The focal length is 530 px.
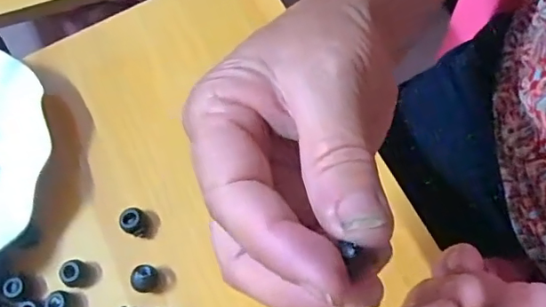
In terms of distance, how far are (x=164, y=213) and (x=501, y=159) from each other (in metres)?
0.240

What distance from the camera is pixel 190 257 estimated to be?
315 millimetres

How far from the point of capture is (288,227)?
139mm

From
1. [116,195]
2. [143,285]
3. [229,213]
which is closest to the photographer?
[229,213]

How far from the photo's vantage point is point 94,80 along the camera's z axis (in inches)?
14.44

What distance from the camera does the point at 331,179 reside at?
0.499 ft

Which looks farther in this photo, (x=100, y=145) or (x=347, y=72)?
(x=100, y=145)

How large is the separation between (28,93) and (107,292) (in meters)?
0.139

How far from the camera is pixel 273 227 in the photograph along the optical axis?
0.458 feet

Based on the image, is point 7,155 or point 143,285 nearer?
point 143,285

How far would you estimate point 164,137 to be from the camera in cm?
35.7

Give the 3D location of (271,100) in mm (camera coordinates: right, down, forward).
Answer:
(0, -18, 176)

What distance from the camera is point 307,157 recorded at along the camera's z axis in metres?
0.161

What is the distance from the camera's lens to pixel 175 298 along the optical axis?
30.7cm

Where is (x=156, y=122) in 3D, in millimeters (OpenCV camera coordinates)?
(-80, -21, 362)

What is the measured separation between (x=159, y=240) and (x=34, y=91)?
0.126m

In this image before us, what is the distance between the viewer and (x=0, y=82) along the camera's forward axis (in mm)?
353

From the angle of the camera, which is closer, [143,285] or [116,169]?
[143,285]

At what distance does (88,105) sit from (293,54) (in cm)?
22.2

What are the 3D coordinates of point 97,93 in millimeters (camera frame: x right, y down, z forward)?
(-120, -41, 362)

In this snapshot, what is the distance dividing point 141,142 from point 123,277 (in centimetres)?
9.0

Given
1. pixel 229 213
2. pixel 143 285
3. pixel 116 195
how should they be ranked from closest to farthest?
pixel 229 213 → pixel 143 285 → pixel 116 195

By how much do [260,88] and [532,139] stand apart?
0.227 meters
